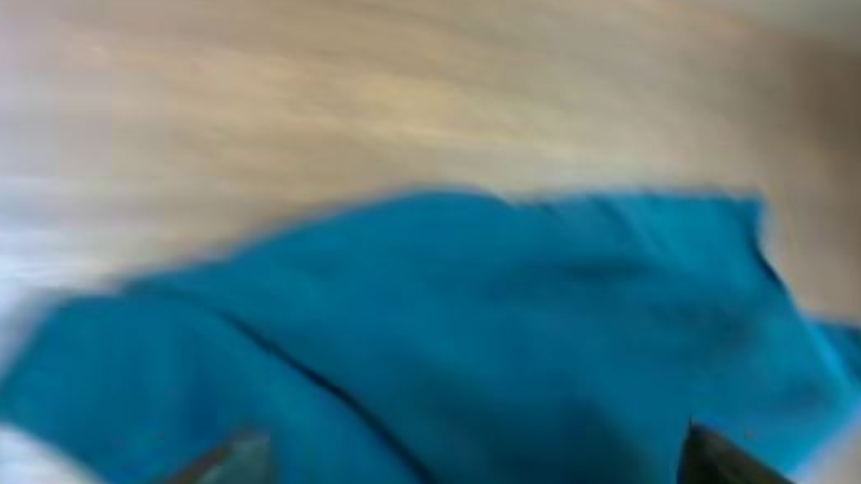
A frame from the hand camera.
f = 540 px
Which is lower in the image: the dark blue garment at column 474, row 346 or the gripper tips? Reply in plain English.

The gripper tips are lower in the image.

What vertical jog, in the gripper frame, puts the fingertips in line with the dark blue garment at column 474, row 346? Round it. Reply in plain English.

You'd move 0.11 m down.

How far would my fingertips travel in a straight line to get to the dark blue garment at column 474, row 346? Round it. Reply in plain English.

I estimate 0.22 m.

